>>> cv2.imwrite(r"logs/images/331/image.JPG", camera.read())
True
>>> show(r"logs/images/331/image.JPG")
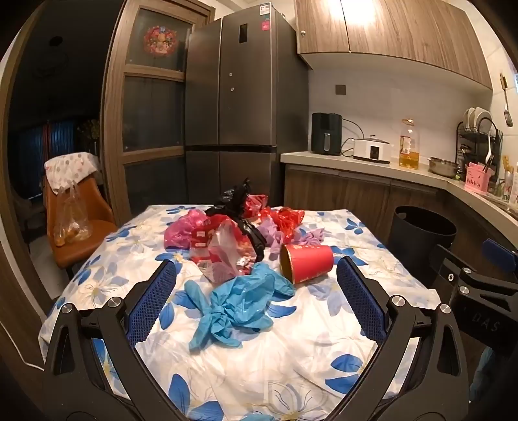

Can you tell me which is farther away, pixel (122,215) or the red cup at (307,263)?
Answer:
pixel (122,215)
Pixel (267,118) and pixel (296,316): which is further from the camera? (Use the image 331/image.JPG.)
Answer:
pixel (267,118)
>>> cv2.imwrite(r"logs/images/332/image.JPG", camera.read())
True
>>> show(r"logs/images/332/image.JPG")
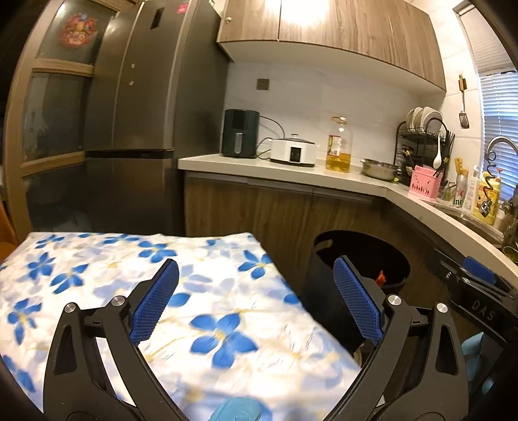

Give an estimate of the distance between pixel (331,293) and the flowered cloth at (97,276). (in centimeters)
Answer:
~43.1cm
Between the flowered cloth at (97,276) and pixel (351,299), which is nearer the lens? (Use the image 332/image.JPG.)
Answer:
pixel (351,299)
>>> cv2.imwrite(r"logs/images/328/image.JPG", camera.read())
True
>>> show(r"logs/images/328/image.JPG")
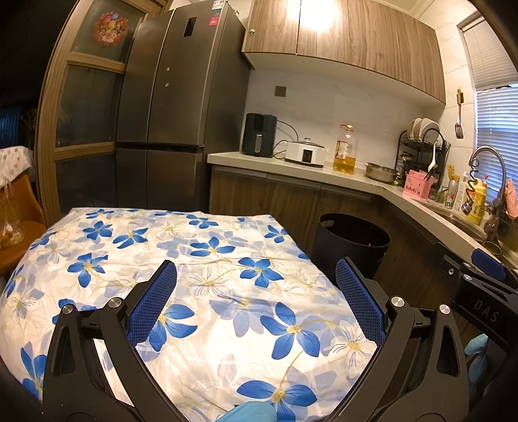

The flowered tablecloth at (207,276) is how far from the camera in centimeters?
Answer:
~35.0cm
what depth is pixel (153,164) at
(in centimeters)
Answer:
~102.1cm
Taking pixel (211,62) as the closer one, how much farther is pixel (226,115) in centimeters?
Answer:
~35.9cm
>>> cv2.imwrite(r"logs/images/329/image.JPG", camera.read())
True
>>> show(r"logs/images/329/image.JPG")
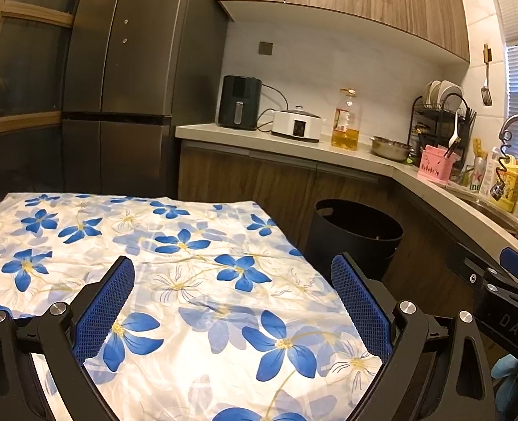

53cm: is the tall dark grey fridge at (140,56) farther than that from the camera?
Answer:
yep
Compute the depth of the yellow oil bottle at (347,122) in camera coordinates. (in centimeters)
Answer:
~120.5cm
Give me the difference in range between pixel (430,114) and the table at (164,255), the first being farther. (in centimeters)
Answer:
~81.1cm
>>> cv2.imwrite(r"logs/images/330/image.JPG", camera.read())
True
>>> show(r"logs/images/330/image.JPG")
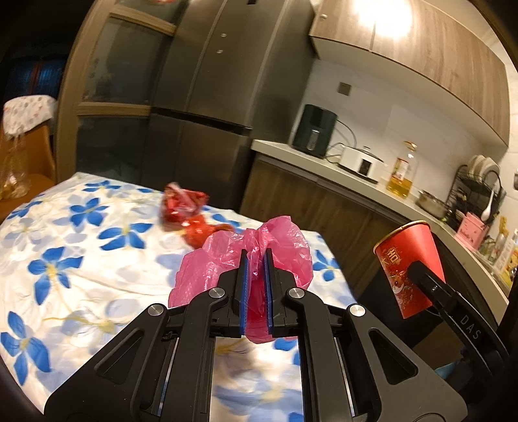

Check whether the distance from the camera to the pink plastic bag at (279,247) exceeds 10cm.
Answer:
yep
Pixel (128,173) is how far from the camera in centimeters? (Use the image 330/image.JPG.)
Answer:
~111.9cm
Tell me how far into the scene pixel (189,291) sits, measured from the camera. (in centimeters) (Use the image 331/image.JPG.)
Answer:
~27.0cm
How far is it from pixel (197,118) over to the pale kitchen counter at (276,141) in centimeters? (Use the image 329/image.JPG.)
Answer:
~50.7cm
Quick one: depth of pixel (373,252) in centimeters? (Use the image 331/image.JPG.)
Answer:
~41.6cm
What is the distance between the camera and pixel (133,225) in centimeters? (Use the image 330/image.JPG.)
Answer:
~30.9cm
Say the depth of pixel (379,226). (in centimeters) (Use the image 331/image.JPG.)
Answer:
~93.8cm
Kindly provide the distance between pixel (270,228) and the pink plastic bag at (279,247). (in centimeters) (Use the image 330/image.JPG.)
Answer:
~2.3cm
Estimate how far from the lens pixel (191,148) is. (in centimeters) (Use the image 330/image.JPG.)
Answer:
~91.7cm
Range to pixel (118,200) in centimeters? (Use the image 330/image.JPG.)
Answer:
~35.7cm
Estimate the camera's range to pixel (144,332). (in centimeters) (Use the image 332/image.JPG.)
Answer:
~6.0cm
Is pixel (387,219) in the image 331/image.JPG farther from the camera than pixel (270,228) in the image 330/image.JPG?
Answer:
yep
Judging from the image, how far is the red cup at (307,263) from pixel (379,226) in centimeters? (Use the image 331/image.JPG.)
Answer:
~87.0cm
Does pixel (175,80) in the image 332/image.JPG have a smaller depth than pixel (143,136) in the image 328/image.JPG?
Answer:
yep
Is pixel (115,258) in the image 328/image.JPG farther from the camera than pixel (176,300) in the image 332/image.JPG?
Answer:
yep
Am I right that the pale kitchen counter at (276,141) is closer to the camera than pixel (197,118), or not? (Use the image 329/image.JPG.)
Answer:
yep
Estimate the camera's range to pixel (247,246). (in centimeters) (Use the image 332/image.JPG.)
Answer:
~50.5cm
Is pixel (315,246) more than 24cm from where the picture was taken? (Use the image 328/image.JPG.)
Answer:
yep
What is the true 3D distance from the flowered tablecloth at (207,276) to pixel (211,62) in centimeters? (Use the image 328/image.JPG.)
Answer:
~98.9cm
